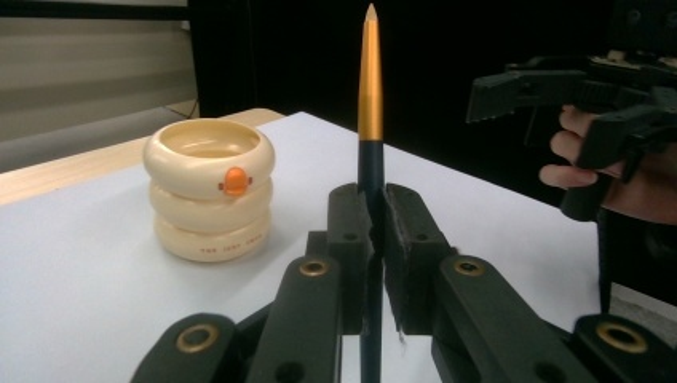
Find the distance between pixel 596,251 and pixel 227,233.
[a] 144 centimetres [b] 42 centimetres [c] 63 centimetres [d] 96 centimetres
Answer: b
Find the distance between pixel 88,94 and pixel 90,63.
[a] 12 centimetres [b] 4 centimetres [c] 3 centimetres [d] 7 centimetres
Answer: a
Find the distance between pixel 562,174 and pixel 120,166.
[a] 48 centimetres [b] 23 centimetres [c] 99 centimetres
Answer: a
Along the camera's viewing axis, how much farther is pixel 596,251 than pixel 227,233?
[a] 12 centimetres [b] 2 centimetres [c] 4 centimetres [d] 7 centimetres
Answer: a
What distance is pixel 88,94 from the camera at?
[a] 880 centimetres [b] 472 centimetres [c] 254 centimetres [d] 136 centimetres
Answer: d
